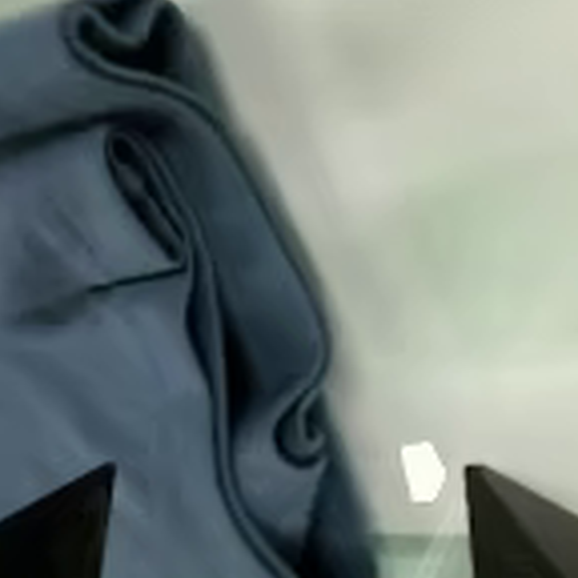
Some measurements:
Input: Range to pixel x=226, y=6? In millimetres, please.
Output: about 182 millimetres
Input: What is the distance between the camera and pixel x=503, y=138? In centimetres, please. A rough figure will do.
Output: about 17 centimetres
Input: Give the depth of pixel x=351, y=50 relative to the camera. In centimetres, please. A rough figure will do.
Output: about 17 centimetres
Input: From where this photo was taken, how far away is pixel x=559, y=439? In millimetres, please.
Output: about 200 millimetres
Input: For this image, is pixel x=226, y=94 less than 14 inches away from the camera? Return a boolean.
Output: true
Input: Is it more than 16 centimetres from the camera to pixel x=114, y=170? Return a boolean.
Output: true
